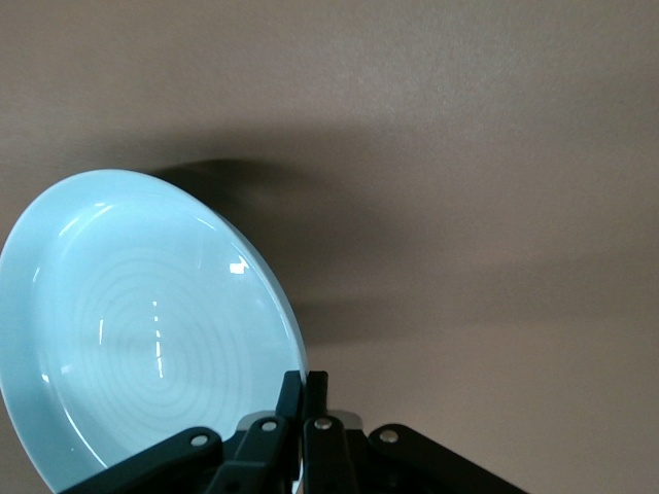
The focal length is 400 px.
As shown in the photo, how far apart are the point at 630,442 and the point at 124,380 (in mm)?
297

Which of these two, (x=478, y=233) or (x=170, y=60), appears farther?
(x=478, y=233)

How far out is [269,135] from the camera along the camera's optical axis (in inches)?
7.75

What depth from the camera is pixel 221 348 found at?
0.544 ft

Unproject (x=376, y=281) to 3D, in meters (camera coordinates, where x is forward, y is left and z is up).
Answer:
(0.218, -0.024, -0.018)

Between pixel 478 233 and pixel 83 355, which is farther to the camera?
pixel 478 233

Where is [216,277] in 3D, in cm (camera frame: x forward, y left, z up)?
(16.0, 4.6, -1.2)

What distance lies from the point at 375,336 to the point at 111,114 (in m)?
0.180

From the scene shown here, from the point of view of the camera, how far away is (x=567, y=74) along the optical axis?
18.7 cm

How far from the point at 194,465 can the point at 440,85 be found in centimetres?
18.2

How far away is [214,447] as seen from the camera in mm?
108

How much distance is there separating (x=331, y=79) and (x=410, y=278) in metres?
0.110

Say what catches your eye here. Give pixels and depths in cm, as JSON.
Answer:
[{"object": "pale blue plate", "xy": [143, 328], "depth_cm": 17.2}]

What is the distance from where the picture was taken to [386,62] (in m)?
0.187

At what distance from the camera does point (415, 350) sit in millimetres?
231

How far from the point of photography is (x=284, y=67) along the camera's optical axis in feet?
0.615

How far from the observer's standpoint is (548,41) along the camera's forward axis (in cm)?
18.3

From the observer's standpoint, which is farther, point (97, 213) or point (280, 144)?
point (280, 144)
